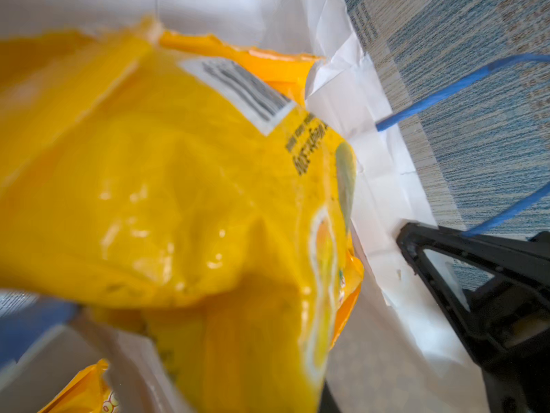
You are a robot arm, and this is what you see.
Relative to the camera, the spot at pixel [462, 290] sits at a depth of 15.2 cm.
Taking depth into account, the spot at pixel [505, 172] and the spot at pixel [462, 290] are 36.0 cm apart.
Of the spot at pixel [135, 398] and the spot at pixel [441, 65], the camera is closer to the spot at pixel [135, 398].
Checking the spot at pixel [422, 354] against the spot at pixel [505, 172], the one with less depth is the spot at pixel [422, 354].
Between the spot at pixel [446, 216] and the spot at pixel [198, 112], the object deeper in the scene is the spot at pixel [446, 216].
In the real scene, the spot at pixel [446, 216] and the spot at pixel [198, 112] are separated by 58.6 cm, point to point.
